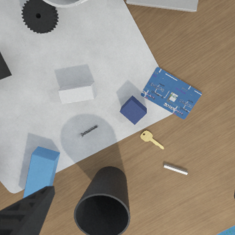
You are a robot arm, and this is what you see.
What's the approach-axis offset to the key at x=149, y=137 from the fingertips in millimeters?
303 millimeters
Relative to the hand, does the cup at x=104, y=207 fall on the left or right?
left
what's the forward distance to the cup at x=104, y=207 from the fingertips along the tool axis
I need it in millimeters.
266 millimeters
How far ahead of the fingertips, along the approach axis, is the bolt at x=88, y=131 in millimeters?
299 millimeters
